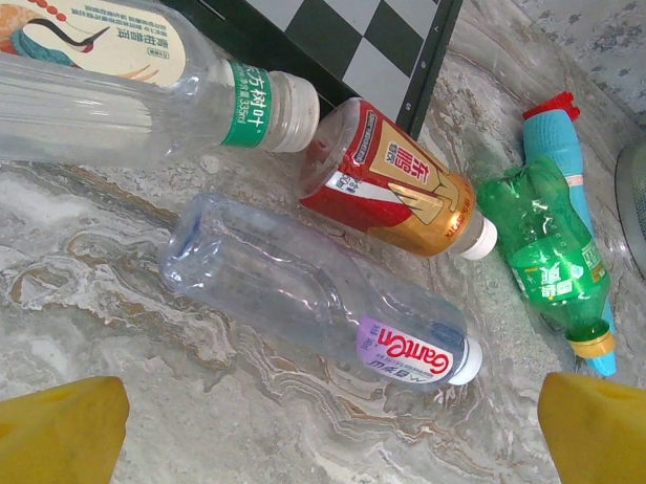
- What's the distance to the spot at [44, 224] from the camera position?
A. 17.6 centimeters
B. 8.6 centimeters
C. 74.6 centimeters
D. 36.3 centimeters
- A
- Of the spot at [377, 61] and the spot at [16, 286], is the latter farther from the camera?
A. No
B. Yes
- A
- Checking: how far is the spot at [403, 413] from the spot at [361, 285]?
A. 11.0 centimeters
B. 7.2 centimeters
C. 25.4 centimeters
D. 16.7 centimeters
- A
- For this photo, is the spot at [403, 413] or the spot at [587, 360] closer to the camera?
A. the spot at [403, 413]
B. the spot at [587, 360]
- A
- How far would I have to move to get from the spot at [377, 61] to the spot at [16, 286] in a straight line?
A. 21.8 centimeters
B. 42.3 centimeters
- A
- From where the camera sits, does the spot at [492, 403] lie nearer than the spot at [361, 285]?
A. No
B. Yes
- A
